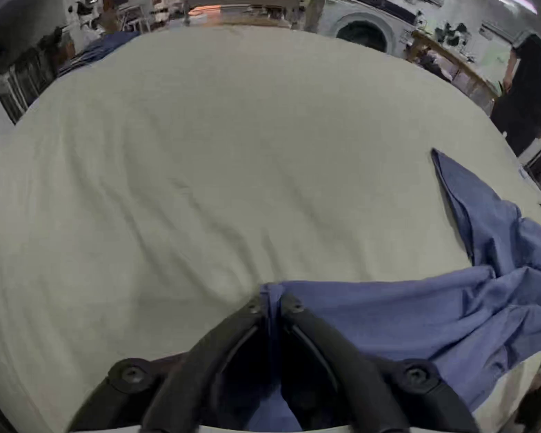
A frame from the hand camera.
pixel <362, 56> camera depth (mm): 381
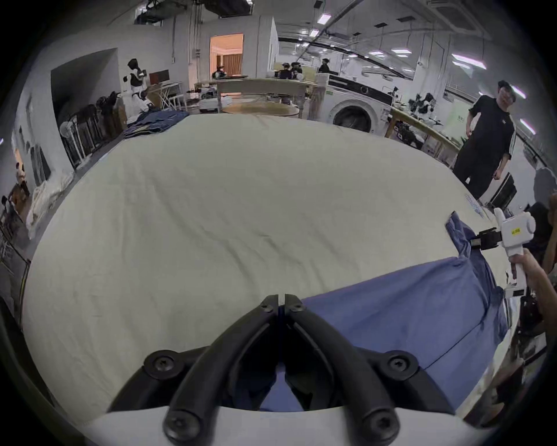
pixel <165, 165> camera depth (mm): 317
